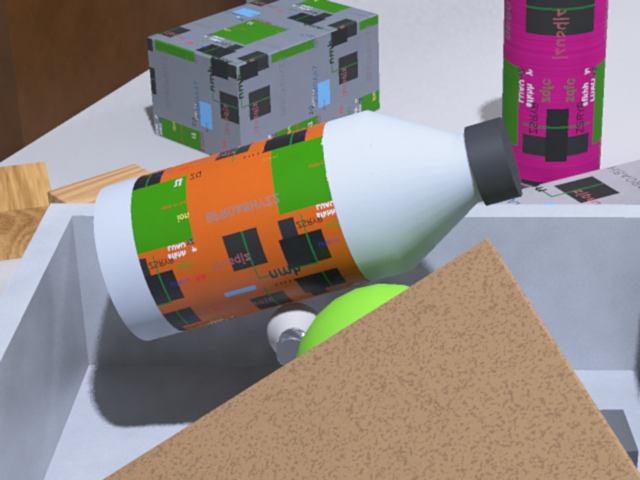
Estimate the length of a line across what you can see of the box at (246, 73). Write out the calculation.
Actual size ≈ 13.7 cm
Edges: (152, 99), (378, 38)
Size in the image = sqrt((378 - 152)^2 + (99 - 38)^2) = 234 px
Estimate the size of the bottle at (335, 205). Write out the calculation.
Actual size ≈ 15.5 cm
Edges: (102, 272), (513, 155)
Size in the image = sqrt((513 - 102)^2 + (272 - 155)^2) = 427 px
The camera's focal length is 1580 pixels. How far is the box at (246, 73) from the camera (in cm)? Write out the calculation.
Distance = focal length * actual size / size in the image = 1580 * 13.7 / 234 = 92.5 cm
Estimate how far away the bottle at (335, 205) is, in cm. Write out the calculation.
Distance = focal length * actual size / size in the image = 1580 * 15.5 / 427 = 57.4 cm
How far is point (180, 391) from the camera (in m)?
0.665
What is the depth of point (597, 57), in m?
0.807
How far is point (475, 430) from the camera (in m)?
0.379
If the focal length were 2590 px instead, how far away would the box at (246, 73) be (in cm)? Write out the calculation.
Distance = focal length * actual size / size in the image = 2590 * 13.7 / 234 = 151.6 cm
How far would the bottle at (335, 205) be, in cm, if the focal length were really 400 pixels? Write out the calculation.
Distance = focal length * actual size / size in the image = 400 * 15.5 / 427 = 14.5 cm
